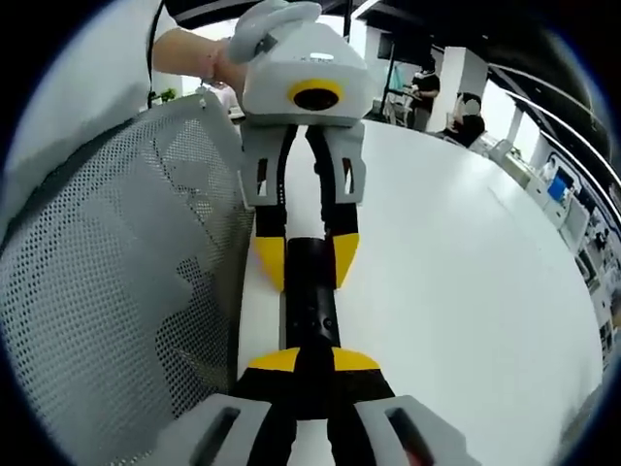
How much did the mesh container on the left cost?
I can't tell from the photo.
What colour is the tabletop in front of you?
White
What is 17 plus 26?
43
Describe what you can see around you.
A white gripper with black and yellow fingertips is facing me over a white table, and a slim black object is held between it and my own gripper. A grey mesh container stands on the left. In the background there are people and cluttered desks in a bright indoor room.
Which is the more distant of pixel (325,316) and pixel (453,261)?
Pixel (453,261).
